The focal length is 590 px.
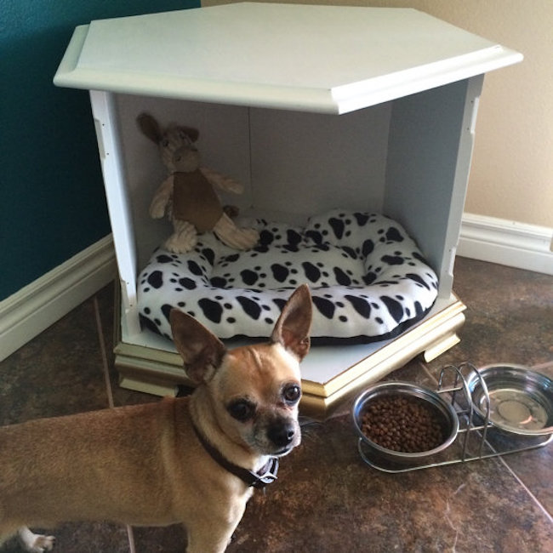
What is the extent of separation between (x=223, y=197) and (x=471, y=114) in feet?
2.73

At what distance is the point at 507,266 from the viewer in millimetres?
1739

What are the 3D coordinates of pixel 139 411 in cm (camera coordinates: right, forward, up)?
(-21, 90, -21)

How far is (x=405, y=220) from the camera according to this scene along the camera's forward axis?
1569 mm

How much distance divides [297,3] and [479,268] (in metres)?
0.92

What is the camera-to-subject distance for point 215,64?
1.05m

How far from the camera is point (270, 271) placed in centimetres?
146

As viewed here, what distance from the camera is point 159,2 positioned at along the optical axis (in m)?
1.66

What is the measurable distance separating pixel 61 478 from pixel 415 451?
623 mm

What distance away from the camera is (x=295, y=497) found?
1.07 meters

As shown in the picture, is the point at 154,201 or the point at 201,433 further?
the point at 154,201

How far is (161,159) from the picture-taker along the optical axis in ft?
5.05

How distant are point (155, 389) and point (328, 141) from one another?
839 millimetres

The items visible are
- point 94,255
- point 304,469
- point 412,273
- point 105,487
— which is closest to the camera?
point 105,487

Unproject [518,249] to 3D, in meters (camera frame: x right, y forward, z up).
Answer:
(0.70, 1.70, 0.08)

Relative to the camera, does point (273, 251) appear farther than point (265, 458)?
Yes

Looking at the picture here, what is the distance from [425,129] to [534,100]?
377 millimetres

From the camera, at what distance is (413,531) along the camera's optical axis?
3.31 ft

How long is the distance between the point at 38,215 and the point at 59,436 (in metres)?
0.74

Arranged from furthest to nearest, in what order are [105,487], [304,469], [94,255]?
[94,255] > [304,469] > [105,487]

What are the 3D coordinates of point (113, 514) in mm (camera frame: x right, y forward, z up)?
(-240, 870, -350)

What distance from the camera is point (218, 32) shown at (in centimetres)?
129

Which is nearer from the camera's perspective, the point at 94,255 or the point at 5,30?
the point at 5,30
